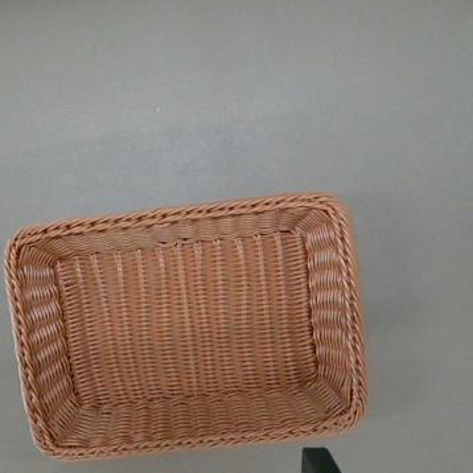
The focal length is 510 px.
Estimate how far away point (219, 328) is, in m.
0.565
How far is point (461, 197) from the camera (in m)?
0.554
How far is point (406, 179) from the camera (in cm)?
55.4
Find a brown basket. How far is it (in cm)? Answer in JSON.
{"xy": [193, 325], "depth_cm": 56.5}
